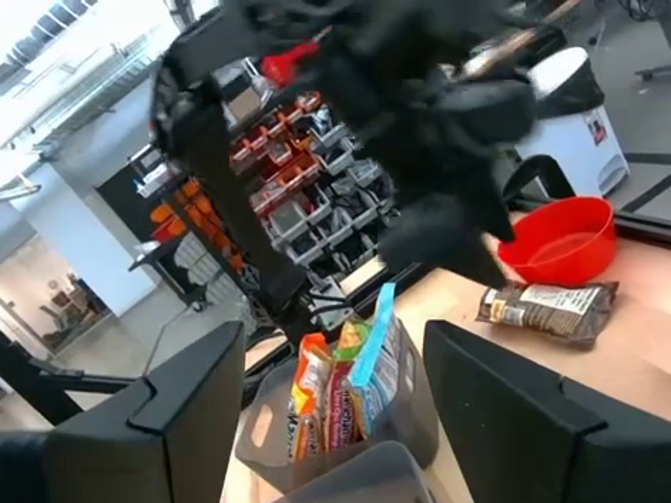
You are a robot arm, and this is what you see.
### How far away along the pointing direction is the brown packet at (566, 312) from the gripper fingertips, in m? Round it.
roughly 0.29 meters

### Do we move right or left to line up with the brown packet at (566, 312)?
right

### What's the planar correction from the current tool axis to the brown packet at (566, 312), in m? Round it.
right by 0.25 meters, down by 0.14 meters

